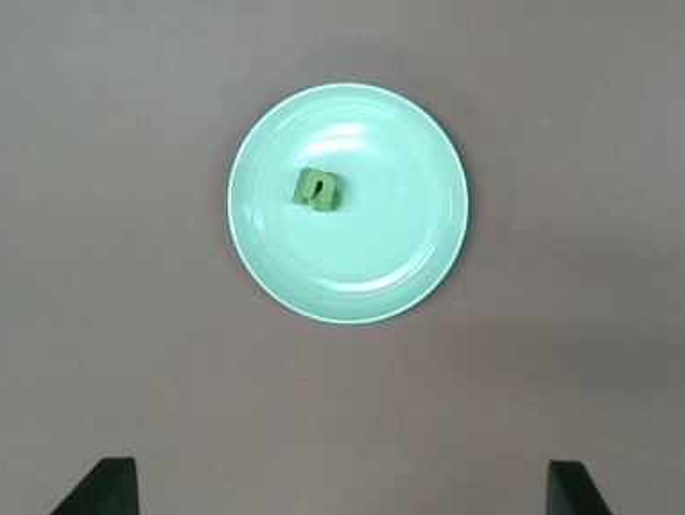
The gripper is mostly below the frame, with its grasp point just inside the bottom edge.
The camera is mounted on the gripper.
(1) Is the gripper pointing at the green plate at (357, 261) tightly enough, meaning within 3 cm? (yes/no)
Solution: yes
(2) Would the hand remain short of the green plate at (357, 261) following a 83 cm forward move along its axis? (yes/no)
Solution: no
